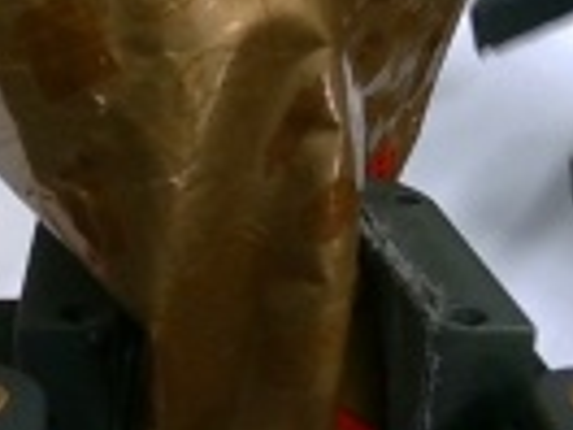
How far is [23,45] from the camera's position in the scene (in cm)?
7.1

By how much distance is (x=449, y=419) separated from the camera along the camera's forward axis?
80 mm

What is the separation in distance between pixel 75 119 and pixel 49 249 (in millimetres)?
18

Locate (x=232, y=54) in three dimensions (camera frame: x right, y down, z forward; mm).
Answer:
(-4, -12, 71)

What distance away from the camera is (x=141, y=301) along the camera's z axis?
7.6 centimetres

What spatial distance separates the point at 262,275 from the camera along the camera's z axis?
3.03 inches

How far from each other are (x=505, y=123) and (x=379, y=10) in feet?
1.036

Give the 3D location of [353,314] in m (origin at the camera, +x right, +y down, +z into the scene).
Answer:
(0.006, 0.009, 0.088)

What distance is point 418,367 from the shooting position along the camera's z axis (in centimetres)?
8.0

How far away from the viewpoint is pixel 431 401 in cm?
7.9

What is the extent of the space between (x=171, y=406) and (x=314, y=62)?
0.100 ft

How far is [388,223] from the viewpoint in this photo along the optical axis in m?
0.092

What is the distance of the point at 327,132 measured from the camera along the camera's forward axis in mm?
75

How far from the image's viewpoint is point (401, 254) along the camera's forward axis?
0.288ft

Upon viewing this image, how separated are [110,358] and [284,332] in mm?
15

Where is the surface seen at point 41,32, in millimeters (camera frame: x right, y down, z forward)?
(-19, -14, 71)
